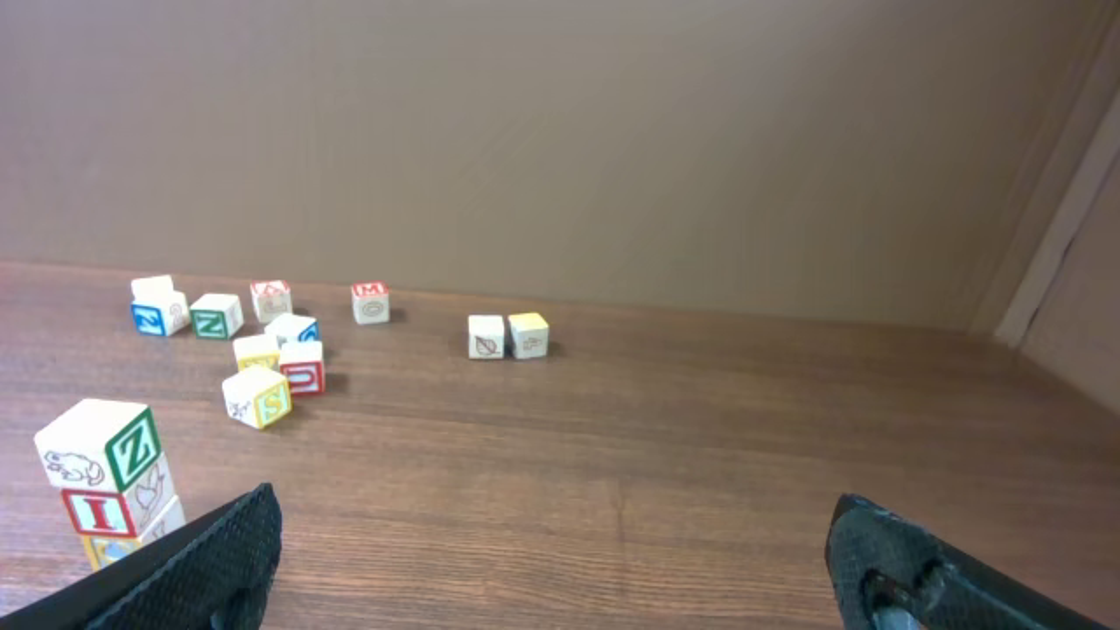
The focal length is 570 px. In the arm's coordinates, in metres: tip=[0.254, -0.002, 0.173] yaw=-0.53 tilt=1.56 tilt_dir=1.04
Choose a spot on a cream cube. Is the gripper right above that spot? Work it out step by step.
Cream cube: pixel (483, 324)
Going straight down, the gripper lands: below the image
Gap right in the image ≈ -0.050 m
Gap up in the image ≈ 0.380 m
Image right, in the arm's axes = (cos(yaw), sin(yaw)) = (cos(-0.53), sin(-0.53)) = (0.863, -0.506)
Image up, in the arm's axes = (-sin(yaw), cos(yaw)) = (0.506, 0.863)
Move = gap right × image right + gap up × image up = -0.050 × (0.863, -0.506) + 0.380 × (0.506, 0.863) = (0.149, 0.353) m
Target = tip + move = (0.254, -0.002) + (0.149, 0.353) = (0.403, 0.351) m
Distance to move = √(0.149² + 0.353²) = 0.383 m
Lined up (within 0.02 m)? 0.383 ≥ 0.02, so no
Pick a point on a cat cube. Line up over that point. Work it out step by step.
Cat cube: pixel (258, 394)
Going straight down, the gripper lands: below the image
Gap right in the image ≈ -0.189 m
Gap up in the image ≈ 0.251 m
Image right, in the arm's axes = (cos(yaw), sin(yaw)) = (cos(-0.53), sin(-0.53)) = (0.863, -0.506)
Image up, in the arm's axes = (-sin(yaw), cos(yaw)) = (0.506, 0.863)
Move = gap right × image right + gap up × image up = -0.189 × (0.863, -0.506) + 0.251 × (0.506, 0.863) = (-0.036, 0.312) m
Target = tip + move = (0.254, -0.002) + (-0.036, 0.312) = (0.218, 0.310) m
Distance to move = √((-0.036)² + 0.312²) = 0.314 m
Lined up before the move (within 0.02 m)? 0.314 ≥ 0.02, so no
